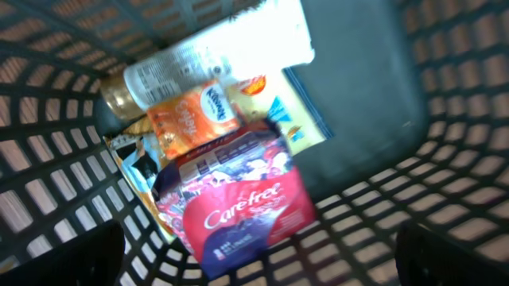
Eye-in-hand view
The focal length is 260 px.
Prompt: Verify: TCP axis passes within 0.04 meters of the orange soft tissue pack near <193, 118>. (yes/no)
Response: No.

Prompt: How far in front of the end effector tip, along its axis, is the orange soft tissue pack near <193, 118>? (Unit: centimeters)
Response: 15.1 centimeters.

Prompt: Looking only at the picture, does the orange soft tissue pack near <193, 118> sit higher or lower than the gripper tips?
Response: Higher.

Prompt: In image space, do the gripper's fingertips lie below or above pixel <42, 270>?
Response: Above.

